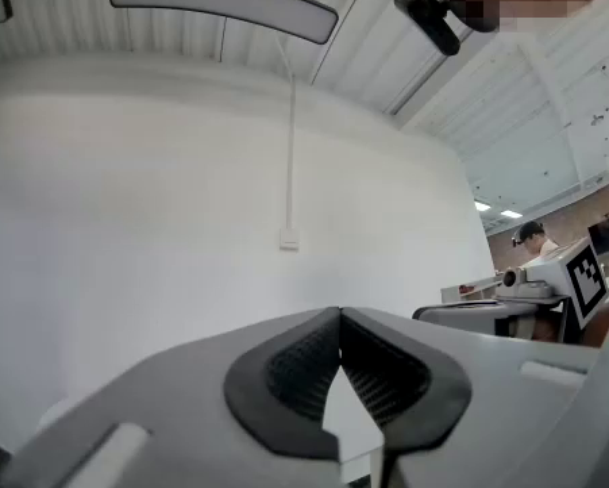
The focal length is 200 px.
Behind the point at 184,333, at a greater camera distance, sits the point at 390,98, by 67.0 centimetres.
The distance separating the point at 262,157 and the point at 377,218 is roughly 77.0 centimetres.
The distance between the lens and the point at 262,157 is 105.2 centimetres.
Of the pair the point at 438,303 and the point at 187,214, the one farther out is the point at 438,303.
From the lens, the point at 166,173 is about 86.6 centimetres away.
